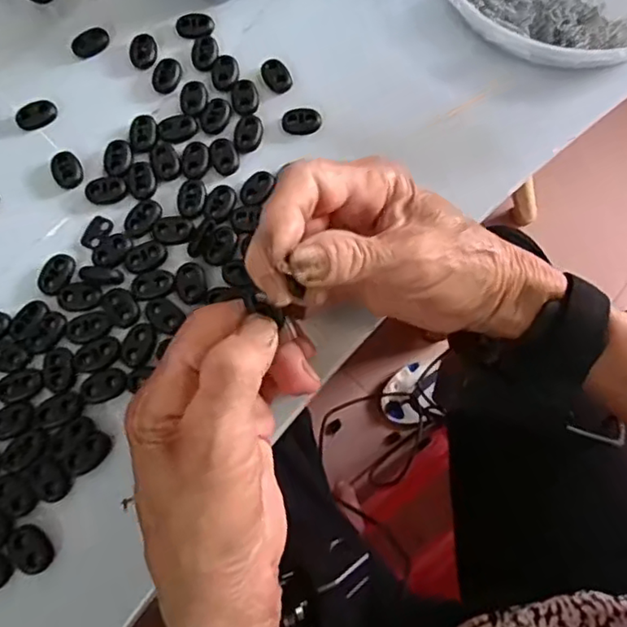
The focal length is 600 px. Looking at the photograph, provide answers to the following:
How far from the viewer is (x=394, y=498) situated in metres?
0.809

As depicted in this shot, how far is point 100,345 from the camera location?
12.63 inches

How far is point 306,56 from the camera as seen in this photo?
342 millimetres

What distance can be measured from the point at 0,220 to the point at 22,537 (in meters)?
0.161

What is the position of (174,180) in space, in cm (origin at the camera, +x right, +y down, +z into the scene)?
(-7.5, -7.6, 33.3)

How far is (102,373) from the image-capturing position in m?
0.318

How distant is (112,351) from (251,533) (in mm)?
134

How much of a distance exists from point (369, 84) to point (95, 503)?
262mm

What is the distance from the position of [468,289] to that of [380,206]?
53 mm

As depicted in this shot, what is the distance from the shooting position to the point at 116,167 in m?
0.337

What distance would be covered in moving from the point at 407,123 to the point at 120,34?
18.0 centimetres

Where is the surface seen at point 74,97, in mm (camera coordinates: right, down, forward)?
(-137, -128, 351)

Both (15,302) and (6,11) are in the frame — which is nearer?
(15,302)

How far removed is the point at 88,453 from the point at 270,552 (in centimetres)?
10.7

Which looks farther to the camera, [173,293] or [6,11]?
[6,11]

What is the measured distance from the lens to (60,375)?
31.9 cm

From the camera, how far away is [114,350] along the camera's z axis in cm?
32.0

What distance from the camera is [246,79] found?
0.339m

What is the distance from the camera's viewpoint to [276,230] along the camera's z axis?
22.6cm

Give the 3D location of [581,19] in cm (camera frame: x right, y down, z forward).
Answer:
(15.7, -17.3, 31.6)
